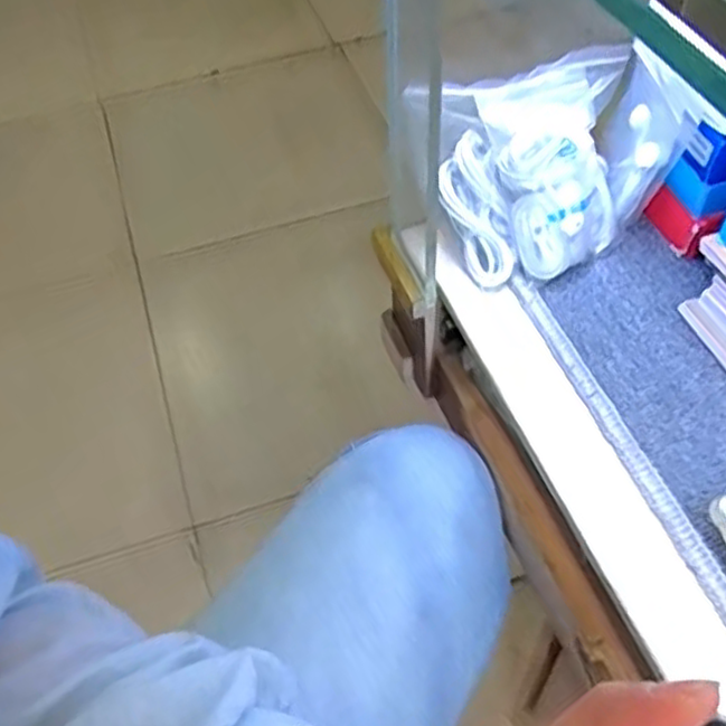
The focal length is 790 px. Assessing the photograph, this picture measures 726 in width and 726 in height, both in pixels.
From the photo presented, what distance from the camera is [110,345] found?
1.567 m

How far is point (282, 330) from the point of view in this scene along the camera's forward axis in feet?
5.022

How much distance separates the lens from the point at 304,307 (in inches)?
60.03

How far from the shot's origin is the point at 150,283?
1556 millimetres

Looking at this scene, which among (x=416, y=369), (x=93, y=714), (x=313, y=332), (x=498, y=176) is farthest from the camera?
(x=313, y=332)

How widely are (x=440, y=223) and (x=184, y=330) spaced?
3.629 feet

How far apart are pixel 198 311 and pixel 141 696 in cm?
136.3

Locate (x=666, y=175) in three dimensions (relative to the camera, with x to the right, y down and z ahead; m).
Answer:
(0.200, -0.124, 0.519)

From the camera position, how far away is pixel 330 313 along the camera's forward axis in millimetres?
1515

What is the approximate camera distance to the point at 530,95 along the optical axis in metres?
0.501

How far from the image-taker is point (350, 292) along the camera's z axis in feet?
4.940

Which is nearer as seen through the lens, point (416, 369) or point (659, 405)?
point (659, 405)

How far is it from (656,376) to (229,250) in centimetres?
119.8

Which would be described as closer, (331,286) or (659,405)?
(659,405)

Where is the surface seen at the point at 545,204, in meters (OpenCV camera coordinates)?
(0.119, -0.104, 0.514)

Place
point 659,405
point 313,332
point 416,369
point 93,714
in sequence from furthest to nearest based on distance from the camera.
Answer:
point 313,332
point 416,369
point 659,405
point 93,714

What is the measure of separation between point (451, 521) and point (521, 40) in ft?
1.336

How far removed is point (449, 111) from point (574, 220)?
108 millimetres

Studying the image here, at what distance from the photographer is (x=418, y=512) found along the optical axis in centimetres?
48.7

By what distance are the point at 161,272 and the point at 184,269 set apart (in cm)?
4.7

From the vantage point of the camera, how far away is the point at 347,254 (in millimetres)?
1526

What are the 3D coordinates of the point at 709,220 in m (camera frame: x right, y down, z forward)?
(0.225, -0.092, 0.511)

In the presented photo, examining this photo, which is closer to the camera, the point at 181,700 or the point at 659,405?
the point at 181,700
